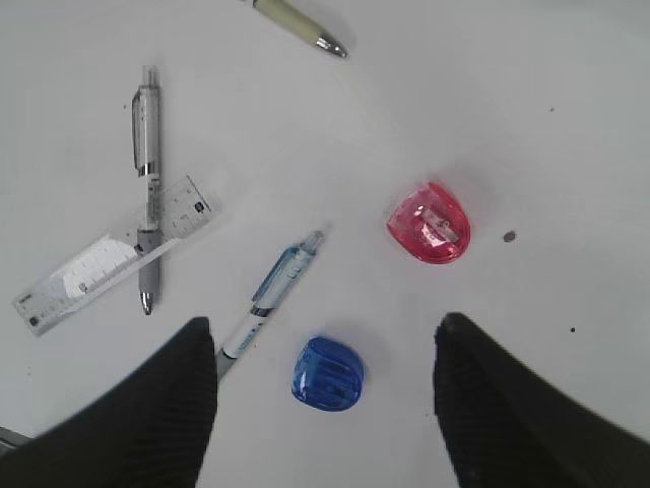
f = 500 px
Question: If a laser pointer held at the pink sharpener @ 430,224 put its dot on the blue pencil sharpener @ 328,373, in which direction across the image was it shining, right or left?
(A) left (B) right
Answer: A

Question: If the pen @ 297,258 and the pink sharpener @ 430,224 are sorted by x with reverse=False, which ends up last, the pink sharpener @ 430,224 or the pen @ 297,258?
(A) the pen (B) the pink sharpener
Answer: B

Question: After mirroring the image top-to-bottom, which would appear higher, the pink sharpener @ 430,224 or the blue pencil sharpener @ 328,373?
(A) the pink sharpener (B) the blue pencil sharpener
Answer: B

